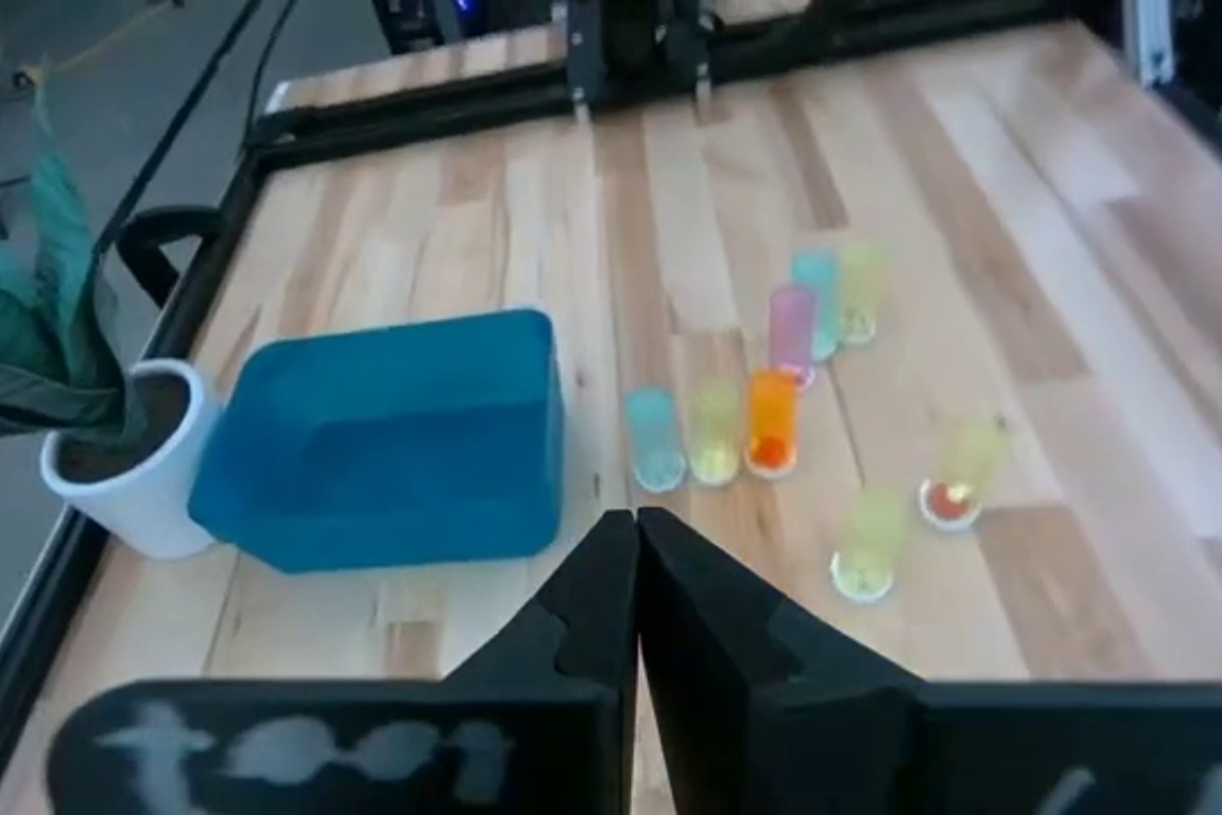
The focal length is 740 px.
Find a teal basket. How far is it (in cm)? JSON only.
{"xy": [390, 442], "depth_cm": 45.0}
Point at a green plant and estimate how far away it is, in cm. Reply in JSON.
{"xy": [132, 453], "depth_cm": 39.5}
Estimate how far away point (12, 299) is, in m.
0.333
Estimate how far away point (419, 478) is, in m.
0.427
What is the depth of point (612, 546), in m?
0.089
